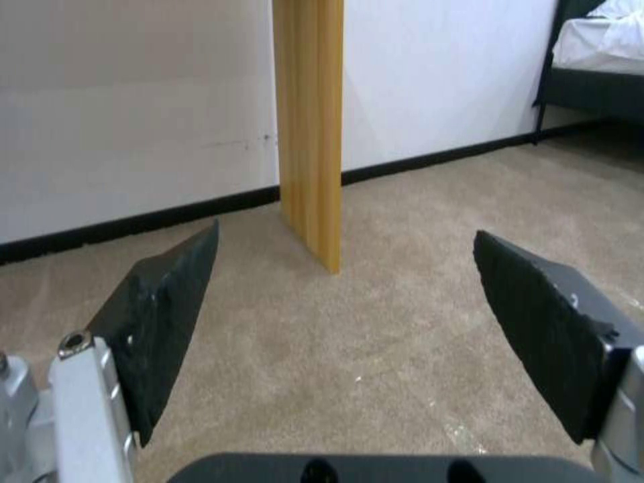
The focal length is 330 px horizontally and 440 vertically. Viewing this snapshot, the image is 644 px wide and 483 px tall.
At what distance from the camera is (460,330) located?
0.75 metres

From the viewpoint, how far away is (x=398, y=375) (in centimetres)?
65.9

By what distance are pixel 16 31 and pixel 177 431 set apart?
0.91 metres

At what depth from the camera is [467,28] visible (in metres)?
1.49

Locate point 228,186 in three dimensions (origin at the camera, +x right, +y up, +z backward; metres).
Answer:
(-0.342, 0.151, -1.201)

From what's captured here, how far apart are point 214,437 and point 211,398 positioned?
7.0 cm

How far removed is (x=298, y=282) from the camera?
897 mm

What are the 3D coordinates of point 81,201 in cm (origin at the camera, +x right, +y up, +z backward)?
(-75.0, 9.2, -101.0)

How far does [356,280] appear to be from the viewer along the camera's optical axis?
901 mm

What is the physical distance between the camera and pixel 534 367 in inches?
4.19

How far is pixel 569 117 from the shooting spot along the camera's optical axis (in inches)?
78.45

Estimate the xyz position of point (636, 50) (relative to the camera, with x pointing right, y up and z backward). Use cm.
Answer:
(140.6, 63.6, -144.8)

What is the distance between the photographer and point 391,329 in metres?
0.76

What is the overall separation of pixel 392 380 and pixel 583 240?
85.7 cm

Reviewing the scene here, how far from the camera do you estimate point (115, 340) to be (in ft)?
0.30

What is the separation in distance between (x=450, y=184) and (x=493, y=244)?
1.40 metres

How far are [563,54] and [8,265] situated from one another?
96.94 inches

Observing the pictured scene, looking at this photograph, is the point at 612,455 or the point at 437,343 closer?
the point at 612,455

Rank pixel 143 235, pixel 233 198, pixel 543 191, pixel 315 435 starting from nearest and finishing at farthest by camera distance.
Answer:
pixel 315 435
pixel 143 235
pixel 233 198
pixel 543 191

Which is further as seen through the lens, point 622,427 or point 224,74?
point 224,74

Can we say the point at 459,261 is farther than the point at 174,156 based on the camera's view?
No

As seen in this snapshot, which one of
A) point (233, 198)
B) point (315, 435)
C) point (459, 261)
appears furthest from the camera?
point (233, 198)

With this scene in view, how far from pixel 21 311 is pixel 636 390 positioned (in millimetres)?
1091
